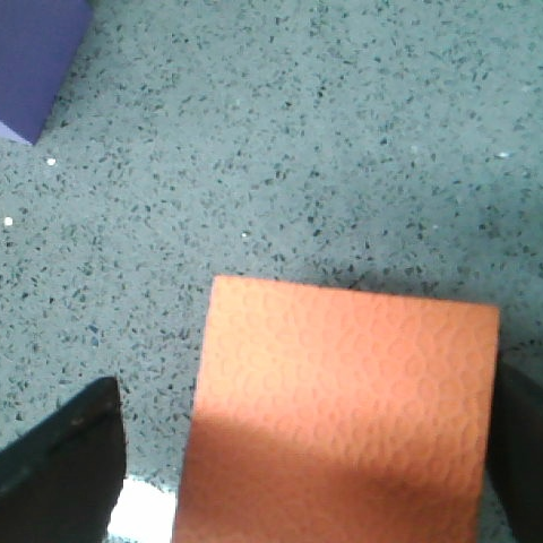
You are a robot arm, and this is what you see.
**Two claims: the purple cube located at x=1, y=57 is to the left of the orange cube located at x=339, y=406, or the purple cube located at x=1, y=57 is to the right of the orange cube located at x=339, y=406, from the camera's view. Which direction appears in the false claim: right or left?**
right

**Which is nearer to bumping into the top border of the picture: the purple cube located at x=1, y=57 or the orange cube located at x=339, y=406?**
the purple cube

**Tapping the orange cube located at x=339, y=406 on its right side as the camera sees it: will that move the orange cube located at x=339, y=406 away from the purple cube located at x=1, y=57?**
no

**If the orange cube located at x=339, y=406 and the purple cube located at x=1, y=57 were towed in a line straight toward the camera, would the orange cube located at x=339, y=406 be in front?**
yes

**If the gripper always grabs whichever remaining object is closest to the camera, would it grab the orange cube located at x=339, y=406 earlier than the purple cube located at x=1, y=57?**
yes

